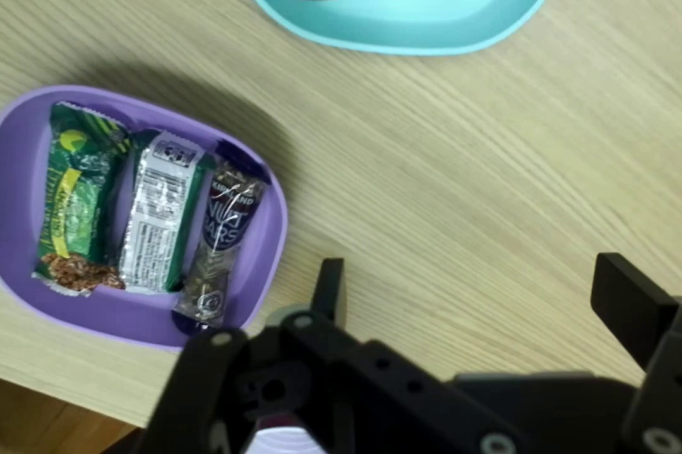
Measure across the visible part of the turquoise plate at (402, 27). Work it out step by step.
Physical size ≈ 13.1 cm
Edges: (286, 27), (518, 27)
Size in the image = 518 - 286 = 232 px
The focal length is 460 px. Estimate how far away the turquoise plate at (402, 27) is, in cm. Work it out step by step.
Distance from the camera = focal length * physical size / size in the image = 460 * 13.1 / 232 = 26.0 cm
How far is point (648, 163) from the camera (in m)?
0.34
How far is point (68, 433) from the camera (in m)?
1.46
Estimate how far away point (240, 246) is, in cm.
33.2
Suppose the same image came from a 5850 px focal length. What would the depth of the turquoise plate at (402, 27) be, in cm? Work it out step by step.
Distance from the camera = focal length * physical size / size in the image = 5850 * 13.1 / 232 = 330.3 cm
